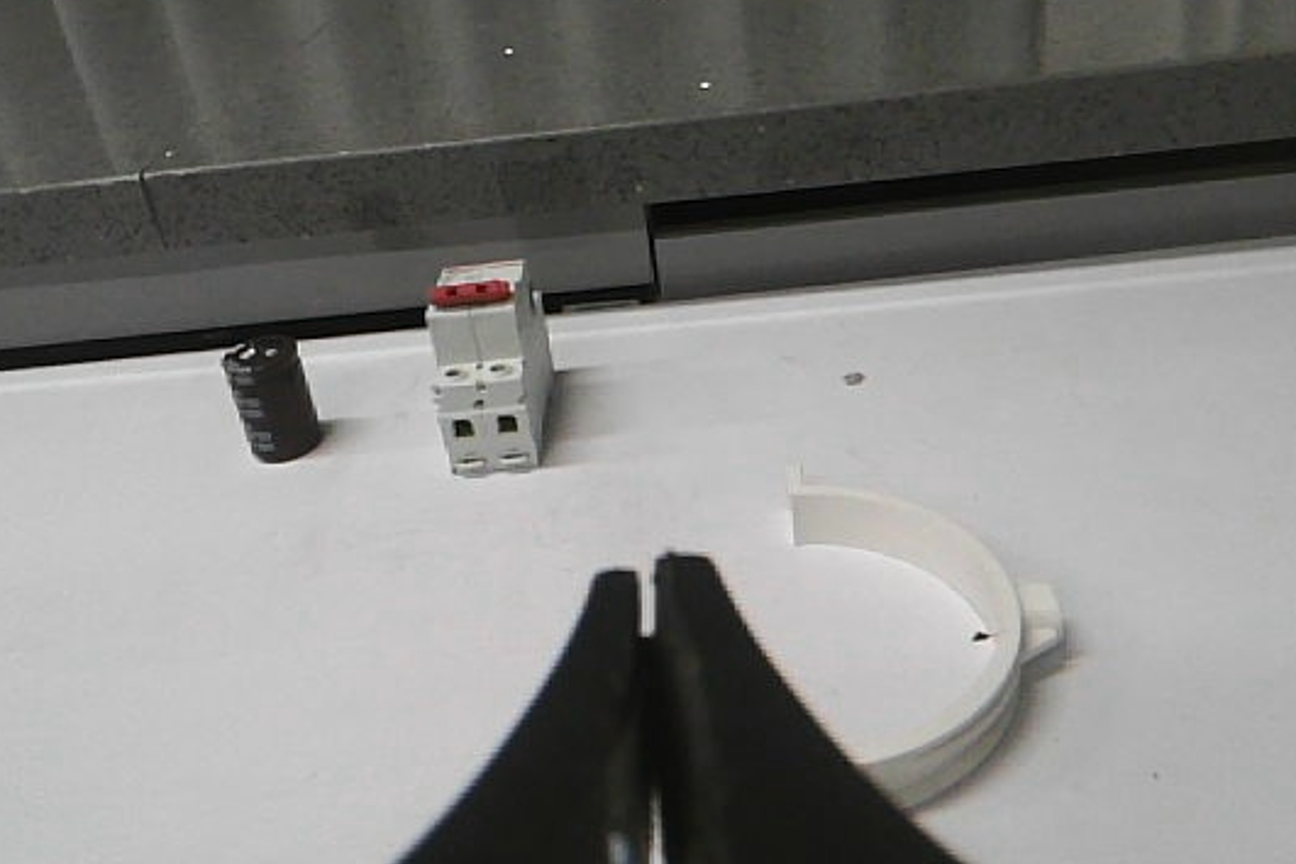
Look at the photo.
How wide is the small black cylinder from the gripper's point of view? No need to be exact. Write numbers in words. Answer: three centimetres
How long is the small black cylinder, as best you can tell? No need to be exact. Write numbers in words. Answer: five centimetres
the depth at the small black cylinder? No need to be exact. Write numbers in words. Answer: forty-nine centimetres
